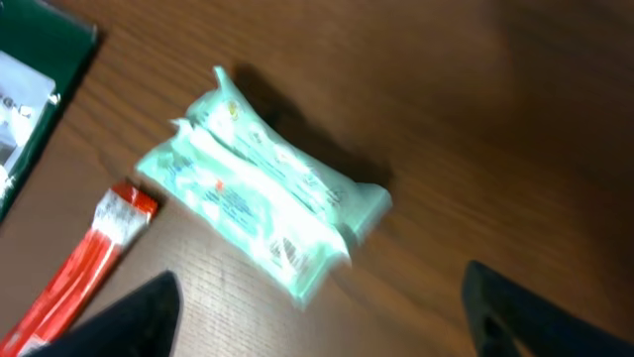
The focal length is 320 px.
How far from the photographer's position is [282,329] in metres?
0.205

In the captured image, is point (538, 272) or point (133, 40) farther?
point (133, 40)

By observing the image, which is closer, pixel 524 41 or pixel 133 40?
pixel 524 41

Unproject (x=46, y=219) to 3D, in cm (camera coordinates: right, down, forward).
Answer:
(-18.4, 2.9, 21.8)

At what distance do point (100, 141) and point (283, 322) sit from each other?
171mm

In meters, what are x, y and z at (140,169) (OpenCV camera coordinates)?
(-0.114, -0.005, 0.211)

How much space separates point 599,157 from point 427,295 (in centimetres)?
13.1

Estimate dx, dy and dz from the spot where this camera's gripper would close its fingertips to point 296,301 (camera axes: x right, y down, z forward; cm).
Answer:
(-1.1, 4.5, 10.9)

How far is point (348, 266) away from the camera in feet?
0.661

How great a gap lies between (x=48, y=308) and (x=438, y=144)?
0.894 feet

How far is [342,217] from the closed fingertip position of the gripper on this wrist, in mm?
79

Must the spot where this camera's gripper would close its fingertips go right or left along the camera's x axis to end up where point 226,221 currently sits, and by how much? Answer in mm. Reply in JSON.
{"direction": "left", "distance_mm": 53}

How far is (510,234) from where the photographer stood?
0.193m

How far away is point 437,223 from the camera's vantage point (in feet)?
0.646

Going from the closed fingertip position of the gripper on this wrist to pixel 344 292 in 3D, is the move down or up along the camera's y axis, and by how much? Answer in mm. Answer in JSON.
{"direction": "down", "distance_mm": 37}

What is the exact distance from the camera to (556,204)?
0.627 ft

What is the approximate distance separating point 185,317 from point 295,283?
8.1 cm

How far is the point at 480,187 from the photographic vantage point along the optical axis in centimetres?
19.5

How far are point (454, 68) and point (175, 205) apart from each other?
197 millimetres

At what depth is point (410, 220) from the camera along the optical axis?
0.198 metres

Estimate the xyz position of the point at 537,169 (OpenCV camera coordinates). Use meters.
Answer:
(0.135, -0.005, 0.192)

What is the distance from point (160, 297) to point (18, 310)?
0.719 feet

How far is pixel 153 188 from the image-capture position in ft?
0.696

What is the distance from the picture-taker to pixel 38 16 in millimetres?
211
